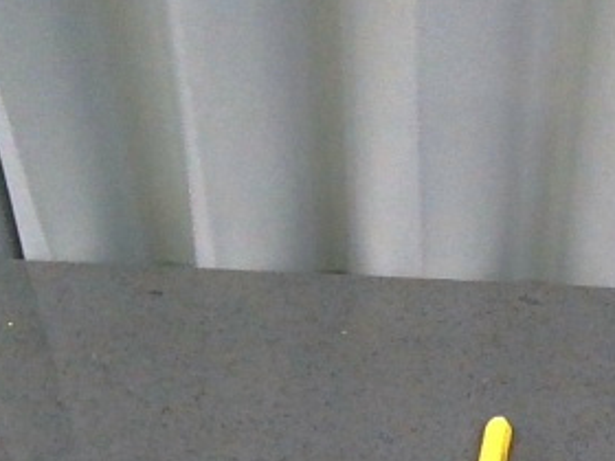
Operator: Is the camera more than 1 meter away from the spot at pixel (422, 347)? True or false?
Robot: False.
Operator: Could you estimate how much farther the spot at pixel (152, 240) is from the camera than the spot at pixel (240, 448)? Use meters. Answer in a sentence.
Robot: That's about 0.242 meters.
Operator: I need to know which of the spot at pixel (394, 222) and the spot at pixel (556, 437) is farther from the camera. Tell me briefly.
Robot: Looks like the spot at pixel (394, 222).
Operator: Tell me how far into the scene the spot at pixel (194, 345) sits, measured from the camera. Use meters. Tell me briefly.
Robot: Estimated at 0.611 meters.
